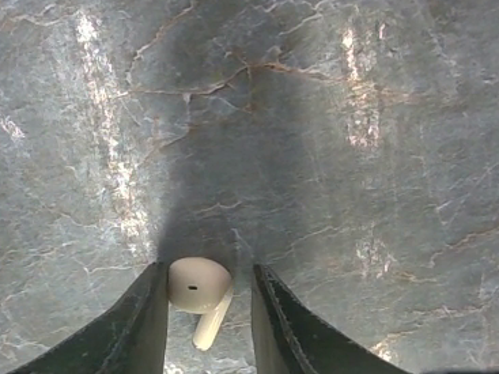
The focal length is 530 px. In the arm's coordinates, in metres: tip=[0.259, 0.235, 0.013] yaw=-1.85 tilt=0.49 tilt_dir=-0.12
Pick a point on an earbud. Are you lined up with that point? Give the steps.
Earbud: pixel (199, 283)
Where the gripper would land: (209, 277)
Gap right in the image ≈ -0.002 m
Gap up in the image ≈ 0.000 m
Image right, in the arm's axes = (cos(yaw), sin(yaw)) = (cos(-1.85), sin(-1.85)) = (-0.276, -0.961)
Image up, in the arm's axes = (-sin(yaw), cos(yaw)) = (0.961, -0.276)
Move = gap right · image right + gap up · image up = -0.002 · (-0.276, -0.961) + 0.000 · (0.961, -0.276) = (0.001, 0.002) m
Target = tip + move = (0.259, 0.235) + (0.001, 0.002) = (0.260, 0.237) m
Length of the move = √(0.001² + 0.002²) = 0.002 m
Lined up (within 0.02 m)? 0.002 < 0.02, so yes
